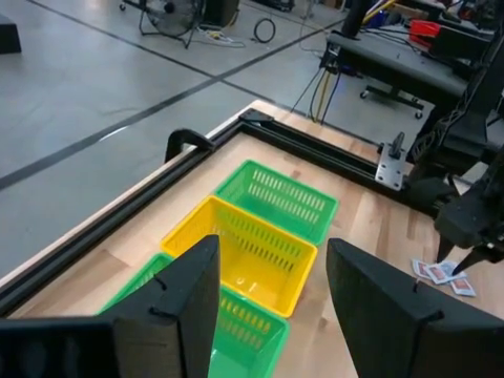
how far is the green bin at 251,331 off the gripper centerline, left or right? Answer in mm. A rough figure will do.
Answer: left 6
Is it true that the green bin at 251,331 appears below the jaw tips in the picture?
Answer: yes
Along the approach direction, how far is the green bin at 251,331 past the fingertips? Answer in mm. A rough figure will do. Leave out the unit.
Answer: 177
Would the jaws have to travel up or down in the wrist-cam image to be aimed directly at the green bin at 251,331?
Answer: down
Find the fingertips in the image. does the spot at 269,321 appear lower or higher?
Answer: lower
